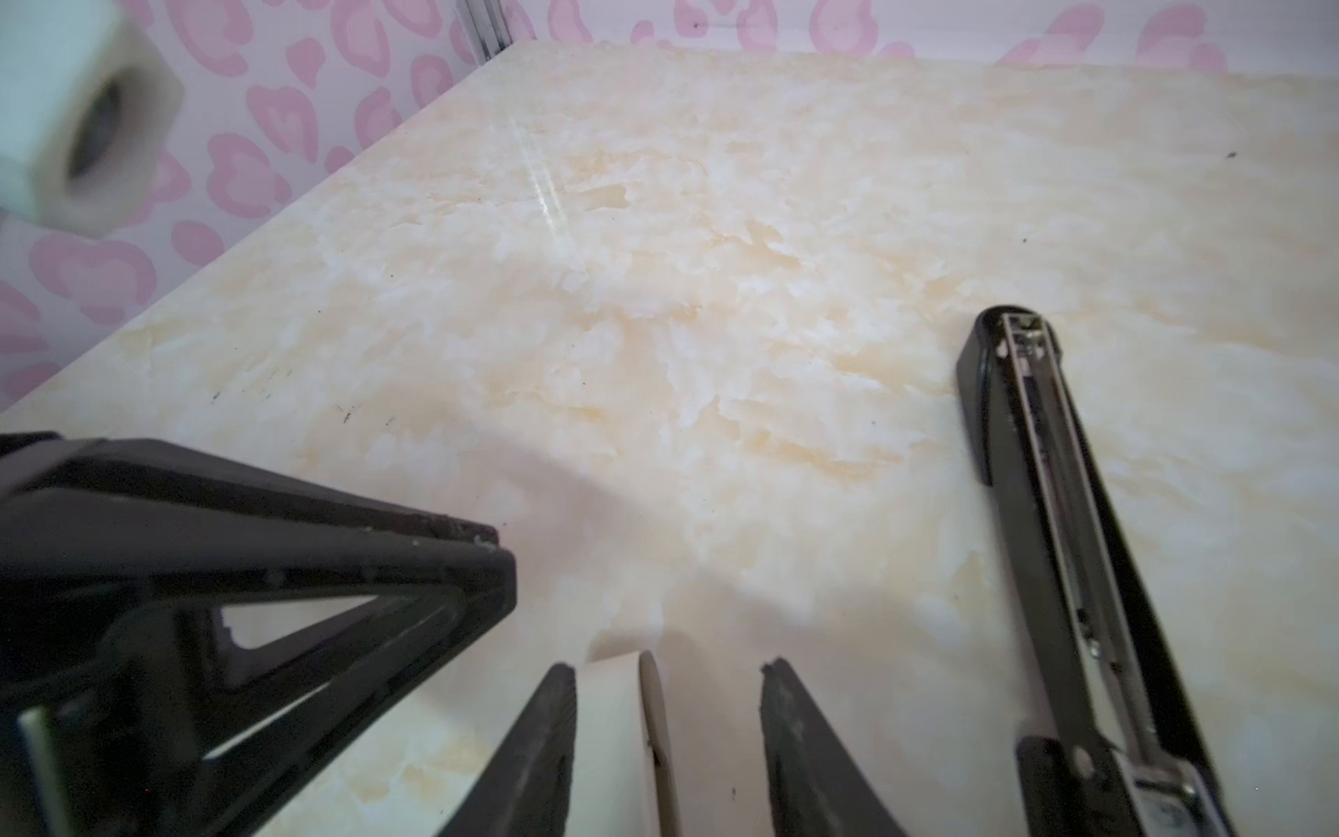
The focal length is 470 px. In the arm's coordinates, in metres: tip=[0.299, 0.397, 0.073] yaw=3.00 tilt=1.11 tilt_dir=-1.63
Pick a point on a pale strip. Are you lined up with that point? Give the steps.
Pale strip: pixel (611, 725)
Going straight down, the gripper lands at: (697, 723)
Error right in the picture ≈ -0.019 m
Error up in the picture ≈ -0.003 m
Picture right, in the arm's axes = (cos(yaw), sin(yaw)) = (cos(3.00), sin(3.00)) = (-0.990, 0.141)
Picture up, in the arm's axes = (-sin(yaw), cos(yaw)) = (-0.141, -0.990)
Move = error right × picture right + error up × picture up = -0.019 × (-0.990, 0.141) + (-0.003) × (-0.141, -0.990) = (0.019, 0.000) m
Goal = tip + move = (0.299, 0.397) + (0.019, 0.000) = (0.318, 0.397) m
Distance to move = √(0.019² + 0.000²) = 0.019 m
Lined up (within 0.02 m)? 0.019 < 0.02, so yes
